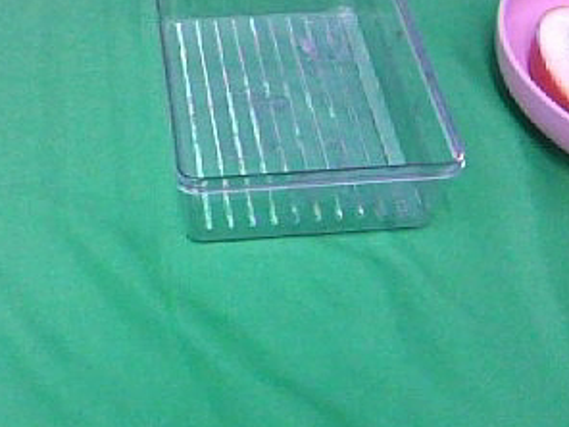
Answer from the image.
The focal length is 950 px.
Q: What's the camera depth reading for the surface at column 222, row 212?
(A) 21 centimeters (B) 45 centimeters
A: B
Q: Estimate depth: the surface at column 197, row 295.
(A) 87 centimeters (B) 44 centimeters (C) 340 centimeters (D) 172 centimeters
A: B
Q: Give an estimate of the distance between the surface at column 197, row 295 and the surface at column 420, row 131.
(A) 14 centimeters (B) 28 centimeters
A: A
Q: Measure how far the surface at column 252, row 387 and the surface at column 102, row 310 are from each other.
(A) 8 centimeters (B) 14 centimeters
A: A
Q: Is it the case that the surface at column 420, row 131 is closer to the camera than the surface at column 70, row 418?
(A) Yes (B) No
A: B
Q: Taking depth into account, what's the distance between the surface at column 70, row 418 and the surface at column 222, row 212?
(A) 4 centimeters (B) 12 centimeters (C) 7 centimeters (D) 2 centimeters
A: B
Q: At what distance from the camera does the surface at column 102, row 310 appear?
(A) 43 centimeters (B) 29 centimeters (C) 20 centimeters (D) 62 centimeters
A: A
